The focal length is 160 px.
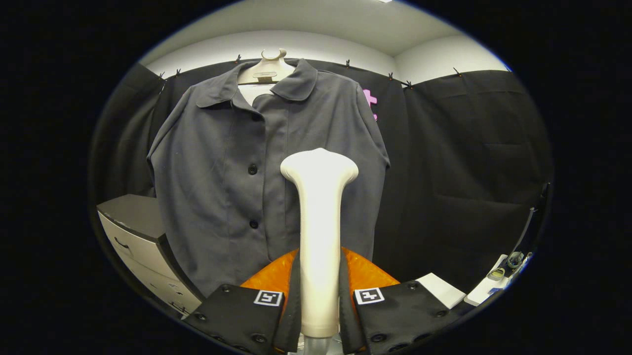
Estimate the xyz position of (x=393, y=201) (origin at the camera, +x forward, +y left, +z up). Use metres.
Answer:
(1.051, -0.515, -0.141)

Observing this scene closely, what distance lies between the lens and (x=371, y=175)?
0.820 feet

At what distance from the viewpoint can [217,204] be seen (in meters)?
0.218

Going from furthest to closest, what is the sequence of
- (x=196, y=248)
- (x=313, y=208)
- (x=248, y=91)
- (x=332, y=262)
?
(x=248, y=91)
(x=196, y=248)
(x=313, y=208)
(x=332, y=262)

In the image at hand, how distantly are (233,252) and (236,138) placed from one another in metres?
0.213

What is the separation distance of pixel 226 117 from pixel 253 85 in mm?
101

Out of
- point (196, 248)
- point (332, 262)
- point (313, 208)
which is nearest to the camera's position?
point (332, 262)

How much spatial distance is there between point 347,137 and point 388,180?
865mm

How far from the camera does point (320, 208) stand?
0.455ft

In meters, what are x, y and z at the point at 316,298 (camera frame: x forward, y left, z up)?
(0.087, 0.003, -0.093)

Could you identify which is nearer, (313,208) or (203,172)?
(313,208)

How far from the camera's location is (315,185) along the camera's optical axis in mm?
151

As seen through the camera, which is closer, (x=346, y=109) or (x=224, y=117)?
(x=224, y=117)

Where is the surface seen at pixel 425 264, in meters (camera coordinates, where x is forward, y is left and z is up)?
(0.834, -0.755, -0.664)

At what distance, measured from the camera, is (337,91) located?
0.895 feet

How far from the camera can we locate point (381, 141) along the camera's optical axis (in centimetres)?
25.7

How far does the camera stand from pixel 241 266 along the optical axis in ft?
0.717

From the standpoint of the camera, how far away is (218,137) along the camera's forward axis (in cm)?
21.8

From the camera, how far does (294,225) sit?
0.817ft

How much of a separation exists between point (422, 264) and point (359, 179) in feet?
3.702

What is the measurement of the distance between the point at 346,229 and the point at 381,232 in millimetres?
947

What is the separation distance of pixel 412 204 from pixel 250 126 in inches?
44.56
